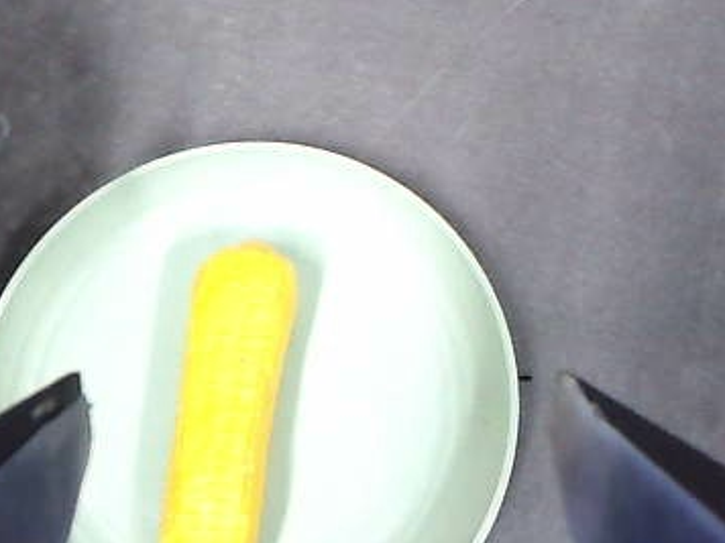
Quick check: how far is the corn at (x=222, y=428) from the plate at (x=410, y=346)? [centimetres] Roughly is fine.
Around 9 centimetres, point to point.
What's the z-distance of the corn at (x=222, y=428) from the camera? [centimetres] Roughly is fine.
Maybe 32 centimetres.
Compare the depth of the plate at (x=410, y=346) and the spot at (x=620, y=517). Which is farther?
The plate at (x=410, y=346) is the more distant one.
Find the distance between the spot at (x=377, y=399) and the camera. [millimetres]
Roughly 361 millimetres.
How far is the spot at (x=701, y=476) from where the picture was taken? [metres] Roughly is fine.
Its depth is about 0.10 metres.
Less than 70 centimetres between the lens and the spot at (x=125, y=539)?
yes
